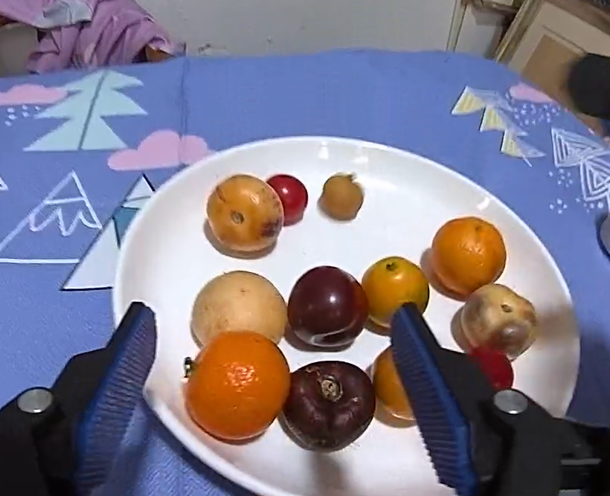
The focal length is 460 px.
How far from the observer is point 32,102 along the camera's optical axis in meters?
0.36

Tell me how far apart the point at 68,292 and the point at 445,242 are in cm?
22.1

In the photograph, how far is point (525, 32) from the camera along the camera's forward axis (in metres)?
1.26

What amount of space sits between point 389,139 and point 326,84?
104 mm

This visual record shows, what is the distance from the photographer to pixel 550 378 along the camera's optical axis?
0.696 ft

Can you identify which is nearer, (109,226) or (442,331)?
(442,331)

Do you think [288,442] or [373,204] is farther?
[373,204]

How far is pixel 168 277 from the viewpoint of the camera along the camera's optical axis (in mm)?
240

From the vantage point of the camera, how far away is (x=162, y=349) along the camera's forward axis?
20.3 centimetres

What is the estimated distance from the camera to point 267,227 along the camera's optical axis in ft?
0.83

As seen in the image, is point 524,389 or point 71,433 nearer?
point 71,433

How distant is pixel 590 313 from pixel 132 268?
11.98 inches

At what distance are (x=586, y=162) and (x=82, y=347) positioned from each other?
0.50m

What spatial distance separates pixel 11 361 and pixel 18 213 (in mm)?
121

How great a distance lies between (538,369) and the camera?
0.22 metres

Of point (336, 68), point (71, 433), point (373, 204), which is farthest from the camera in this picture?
point (336, 68)

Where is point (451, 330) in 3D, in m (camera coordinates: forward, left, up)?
(0.253, -0.084, -0.049)

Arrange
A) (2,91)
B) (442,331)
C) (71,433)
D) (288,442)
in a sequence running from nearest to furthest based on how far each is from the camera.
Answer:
(71,433) → (288,442) → (442,331) → (2,91)

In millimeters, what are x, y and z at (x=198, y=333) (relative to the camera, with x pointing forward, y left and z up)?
(210, 49, -41)

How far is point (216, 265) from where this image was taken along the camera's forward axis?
0.26 m

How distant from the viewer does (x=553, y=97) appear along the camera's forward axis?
46.08 inches

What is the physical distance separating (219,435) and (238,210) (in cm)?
12.5

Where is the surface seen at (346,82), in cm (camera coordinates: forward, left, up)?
(46.3, -4.6, 17.4)
